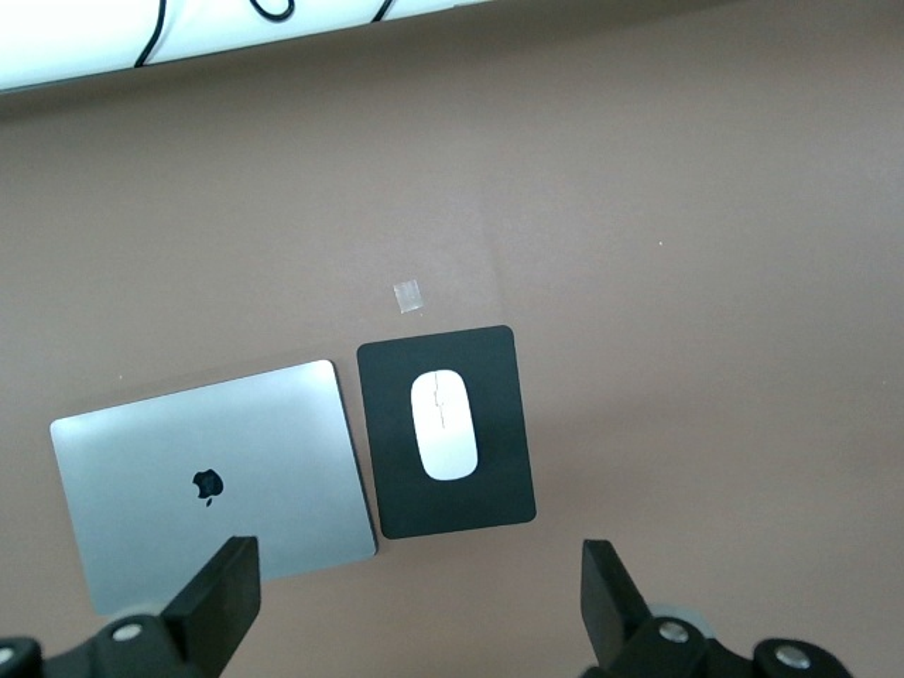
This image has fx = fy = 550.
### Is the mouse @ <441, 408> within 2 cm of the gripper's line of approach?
no

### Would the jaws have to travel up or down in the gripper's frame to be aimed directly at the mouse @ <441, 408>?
down

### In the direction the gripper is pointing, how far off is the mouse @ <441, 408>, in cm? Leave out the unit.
38.8

